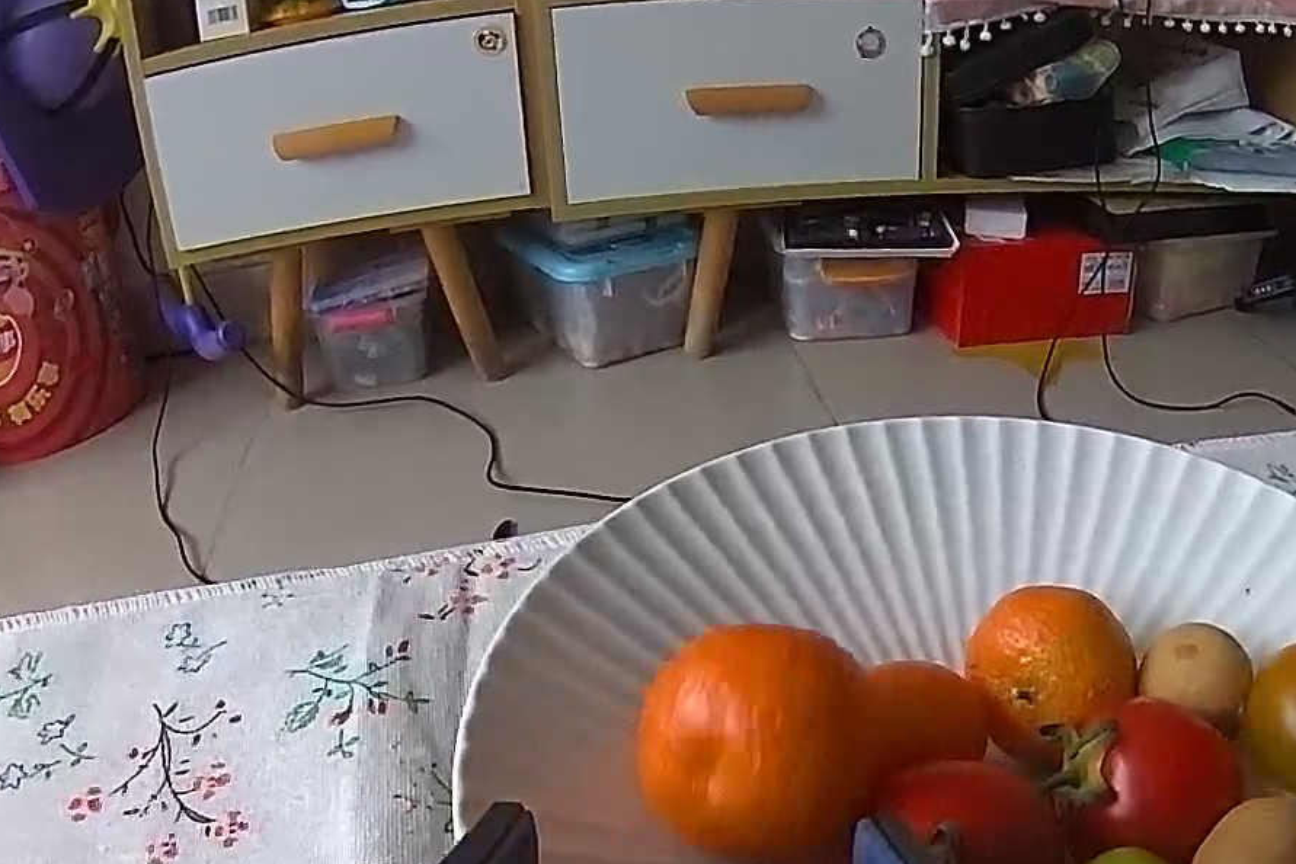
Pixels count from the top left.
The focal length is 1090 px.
By my estimate, the orange tomato at (925, 707) is 7.7 inches from the camera.
A gripper closing on the orange fruit at (755, 728) needs an opening of about 1.5 inches.
The real-world distance between the orange tomato at (925, 707) and the red bucket at (19, 294) is approximately 43.6 inches.
